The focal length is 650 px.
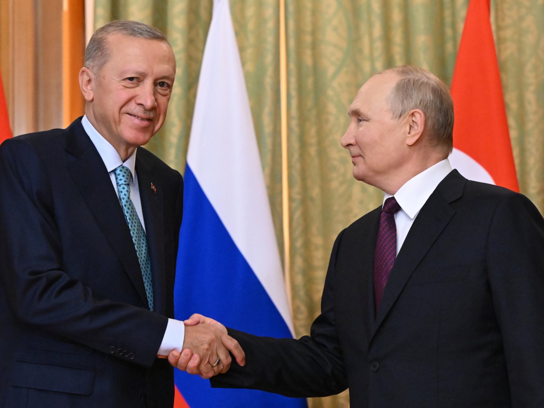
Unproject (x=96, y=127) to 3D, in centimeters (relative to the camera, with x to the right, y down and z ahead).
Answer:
(-60, -26, 219)

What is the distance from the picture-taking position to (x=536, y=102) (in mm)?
3727

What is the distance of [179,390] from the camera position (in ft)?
10.1

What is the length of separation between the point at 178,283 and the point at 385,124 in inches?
55.0

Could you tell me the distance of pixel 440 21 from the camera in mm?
3831

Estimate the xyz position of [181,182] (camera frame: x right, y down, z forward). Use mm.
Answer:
(-363, -87, 2589)

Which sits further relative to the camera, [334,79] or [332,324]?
[334,79]

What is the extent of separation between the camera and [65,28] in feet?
12.3

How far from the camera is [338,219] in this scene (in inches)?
148

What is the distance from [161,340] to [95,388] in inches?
9.3

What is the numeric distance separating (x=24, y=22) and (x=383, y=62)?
208cm

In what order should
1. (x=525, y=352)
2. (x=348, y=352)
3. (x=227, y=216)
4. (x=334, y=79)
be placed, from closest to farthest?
(x=525, y=352) → (x=348, y=352) → (x=227, y=216) → (x=334, y=79)

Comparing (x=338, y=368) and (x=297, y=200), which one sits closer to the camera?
(x=338, y=368)

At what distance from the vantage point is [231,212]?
3210 millimetres

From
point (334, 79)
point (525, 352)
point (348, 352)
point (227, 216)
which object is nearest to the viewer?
point (525, 352)

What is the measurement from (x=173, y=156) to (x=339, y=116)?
0.99 m

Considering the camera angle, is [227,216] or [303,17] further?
[303,17]

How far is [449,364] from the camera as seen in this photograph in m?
1.86

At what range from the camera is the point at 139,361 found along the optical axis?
1929mm

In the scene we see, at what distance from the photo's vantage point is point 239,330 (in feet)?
10.1

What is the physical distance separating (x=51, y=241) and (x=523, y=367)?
139cm

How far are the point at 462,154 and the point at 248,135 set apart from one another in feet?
3.57

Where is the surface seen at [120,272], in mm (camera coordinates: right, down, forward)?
(-464, 208, 1969)
